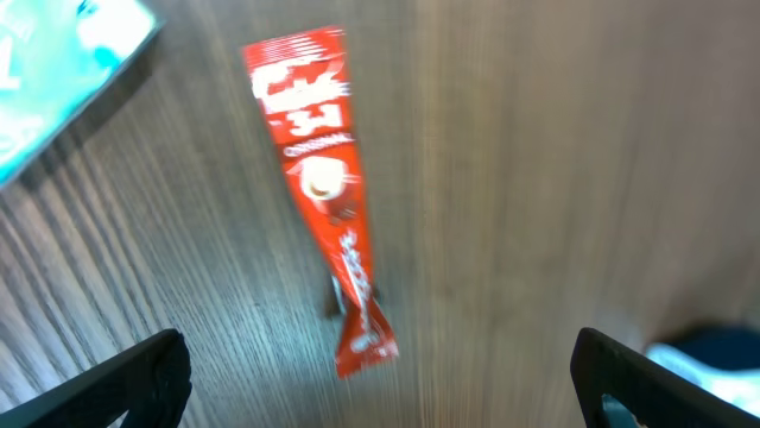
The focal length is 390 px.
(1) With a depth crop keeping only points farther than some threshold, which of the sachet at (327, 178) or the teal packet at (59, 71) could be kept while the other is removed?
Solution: The sachet.
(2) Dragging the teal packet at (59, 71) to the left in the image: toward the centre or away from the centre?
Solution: Away from the centre.
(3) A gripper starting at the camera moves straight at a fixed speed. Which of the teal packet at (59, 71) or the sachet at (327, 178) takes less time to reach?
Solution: The teal packet.
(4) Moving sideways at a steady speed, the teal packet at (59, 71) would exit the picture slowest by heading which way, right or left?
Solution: Right.
